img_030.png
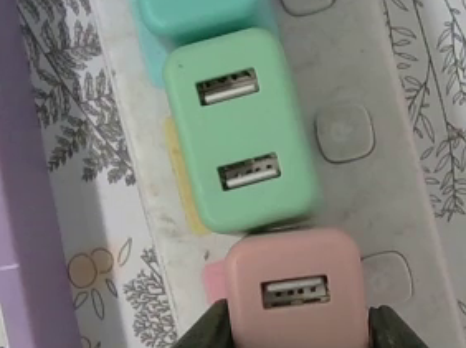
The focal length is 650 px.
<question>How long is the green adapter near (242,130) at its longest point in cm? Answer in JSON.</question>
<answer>{"answer_cm": 3.9}</answer>
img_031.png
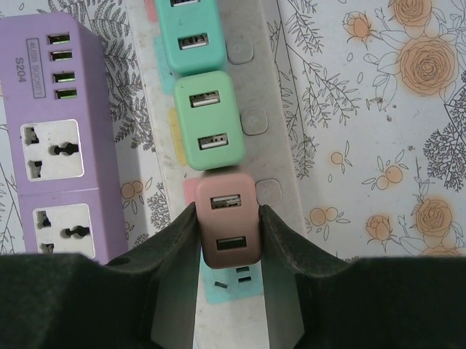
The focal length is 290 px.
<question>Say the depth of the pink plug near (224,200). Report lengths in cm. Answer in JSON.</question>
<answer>{"answer_cm": 11.9}</answer>
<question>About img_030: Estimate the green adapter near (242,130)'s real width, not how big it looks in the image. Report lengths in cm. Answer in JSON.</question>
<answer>{"answer_cm": 2.5}</answer>
